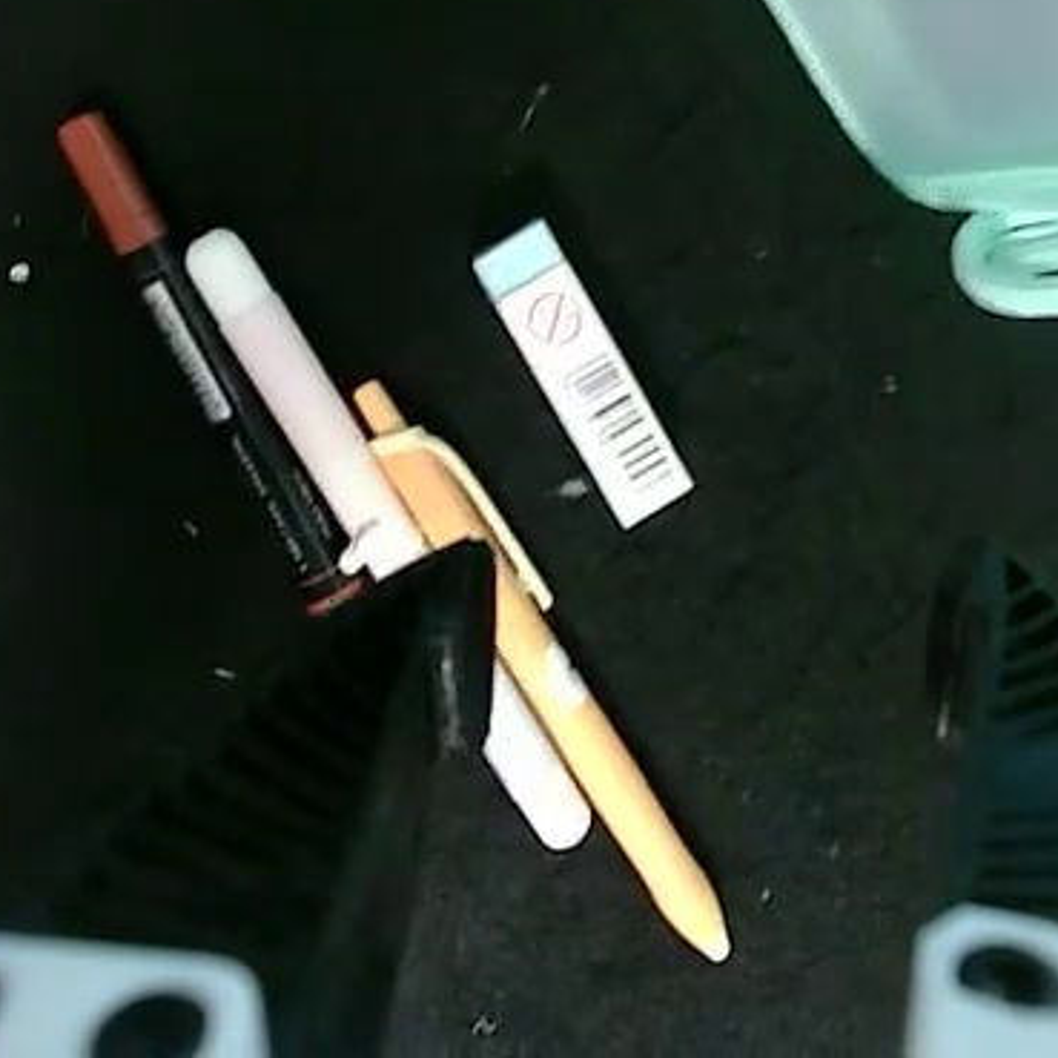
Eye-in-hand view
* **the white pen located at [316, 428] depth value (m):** 0.25
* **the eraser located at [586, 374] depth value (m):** 0.26
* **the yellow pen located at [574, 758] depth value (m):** 0.27
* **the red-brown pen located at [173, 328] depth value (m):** 0.25
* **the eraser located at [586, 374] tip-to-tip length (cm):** 6
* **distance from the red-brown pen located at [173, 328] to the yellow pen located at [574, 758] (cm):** 12
